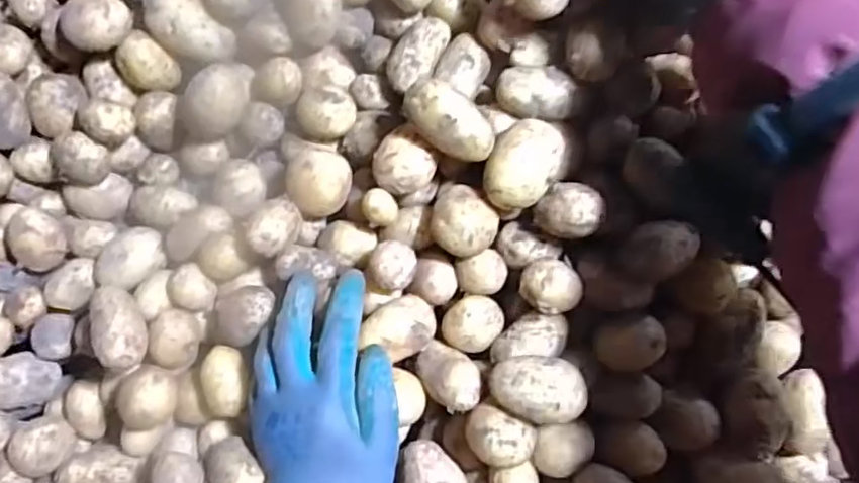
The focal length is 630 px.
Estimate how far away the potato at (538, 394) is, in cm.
41.8
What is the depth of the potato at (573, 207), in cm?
43.0
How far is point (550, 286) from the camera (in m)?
0.41
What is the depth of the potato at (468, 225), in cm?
43.7
